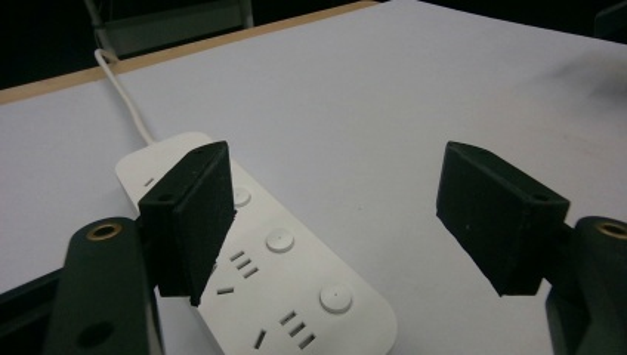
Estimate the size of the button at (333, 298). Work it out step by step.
True size ≈ 1.4 cm
Edge pixels: (320, 298), (351, 298)
Size in the image = 351 - 320 = 31 px
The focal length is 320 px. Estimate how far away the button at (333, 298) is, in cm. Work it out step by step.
Distance from the camera = focal length × true size / size in the image = 320 × 1.4 / 31 = 14.5 cm
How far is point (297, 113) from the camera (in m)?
0.333
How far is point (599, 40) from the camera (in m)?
0.487
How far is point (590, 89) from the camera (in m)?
0.370
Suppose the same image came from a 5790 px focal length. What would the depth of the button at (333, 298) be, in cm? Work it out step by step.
Distance from the camera = focal length × true size / size in the image = 5790 × 1.4 / 31 = 261.5 cm
